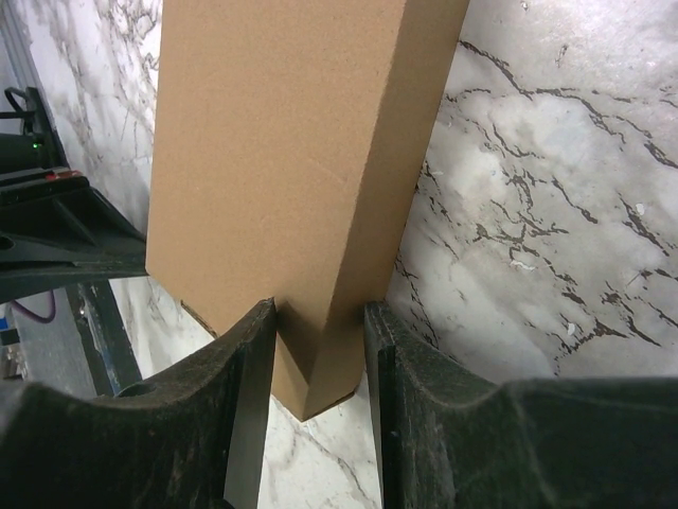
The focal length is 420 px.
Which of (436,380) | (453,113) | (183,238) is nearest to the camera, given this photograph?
(436,380)

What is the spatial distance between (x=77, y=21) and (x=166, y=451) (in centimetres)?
44.5

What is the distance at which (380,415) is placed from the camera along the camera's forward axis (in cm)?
10.3

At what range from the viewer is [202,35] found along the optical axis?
16.1 centimetres

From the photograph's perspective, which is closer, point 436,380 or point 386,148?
point 436,380

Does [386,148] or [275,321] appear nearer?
[386,148]

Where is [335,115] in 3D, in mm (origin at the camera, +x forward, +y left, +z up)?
(121, 2, 41)

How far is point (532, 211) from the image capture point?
11.7 centimetres

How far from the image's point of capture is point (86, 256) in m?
0.233

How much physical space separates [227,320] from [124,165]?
21.9 cm

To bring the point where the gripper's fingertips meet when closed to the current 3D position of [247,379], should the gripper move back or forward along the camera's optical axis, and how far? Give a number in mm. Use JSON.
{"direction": "back", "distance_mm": 56}

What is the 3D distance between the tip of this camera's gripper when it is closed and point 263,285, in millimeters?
24

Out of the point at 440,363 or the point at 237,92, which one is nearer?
the point at 440,363

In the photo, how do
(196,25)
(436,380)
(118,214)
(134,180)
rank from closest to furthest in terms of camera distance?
(436,380) < (196,25) < (118,214) < (134,180)

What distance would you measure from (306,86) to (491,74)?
0.179 feet

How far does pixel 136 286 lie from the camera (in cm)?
33.4

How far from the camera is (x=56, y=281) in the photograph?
0.239 m

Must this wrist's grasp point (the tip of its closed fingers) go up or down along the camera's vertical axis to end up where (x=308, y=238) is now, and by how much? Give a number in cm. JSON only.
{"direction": "up", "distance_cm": 2.4}

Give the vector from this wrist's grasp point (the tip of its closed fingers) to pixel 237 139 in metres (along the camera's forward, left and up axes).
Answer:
(0.004, 0.031, 0.061)

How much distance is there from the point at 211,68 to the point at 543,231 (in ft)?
0.434

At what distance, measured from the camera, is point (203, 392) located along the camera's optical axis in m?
0.071

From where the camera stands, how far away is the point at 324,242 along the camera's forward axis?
13.0cm

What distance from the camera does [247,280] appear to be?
0.160 m

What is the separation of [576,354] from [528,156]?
0.056m

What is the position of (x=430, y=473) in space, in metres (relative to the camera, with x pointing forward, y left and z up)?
(0.061, -0.013, -0.032)

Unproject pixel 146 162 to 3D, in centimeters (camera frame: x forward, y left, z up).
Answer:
(29.4, 13.8, 6.6)

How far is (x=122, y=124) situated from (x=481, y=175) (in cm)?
29.7
